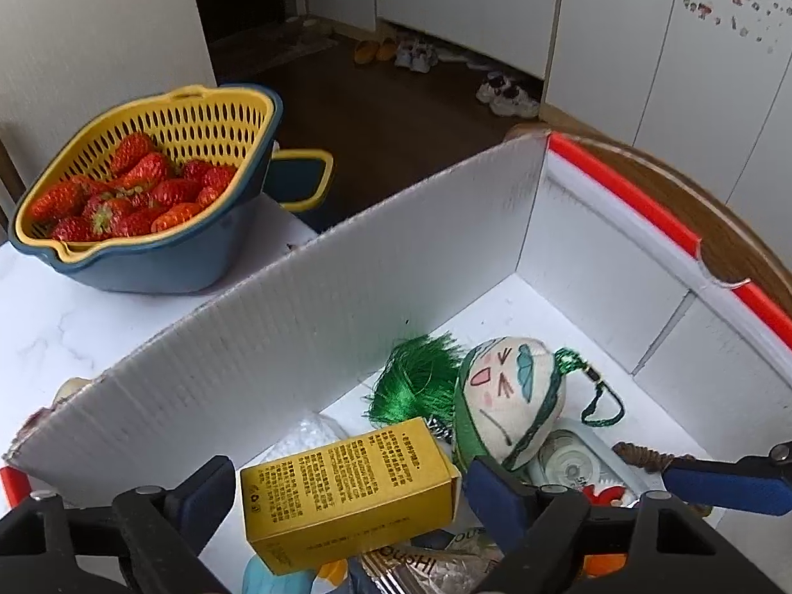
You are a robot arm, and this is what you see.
The longest measurement of the yellow carton @ (316, 508) is around 7 centimeters.
Checking the strawberry basket @ (223, 126) against the yellow carton @ (316, 508), the farther from the camera turns out to be the strawberry basket.
The depth of the white box @ (454, 253) is 23 centimeters.
